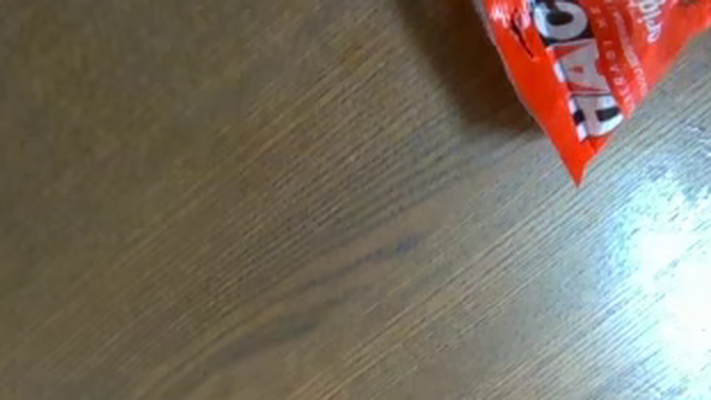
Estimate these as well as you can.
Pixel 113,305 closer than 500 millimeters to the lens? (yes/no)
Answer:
yes
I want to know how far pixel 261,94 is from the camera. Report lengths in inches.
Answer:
Looks like 11.0 inches.
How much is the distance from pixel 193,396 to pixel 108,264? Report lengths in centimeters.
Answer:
It's about 6.4 centimeters.
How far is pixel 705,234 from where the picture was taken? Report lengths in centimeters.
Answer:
30.7 centimeters.
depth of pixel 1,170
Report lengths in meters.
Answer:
I'd estimate 0.274 meters.
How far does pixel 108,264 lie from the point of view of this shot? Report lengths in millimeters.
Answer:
Close to 284 millimeters.
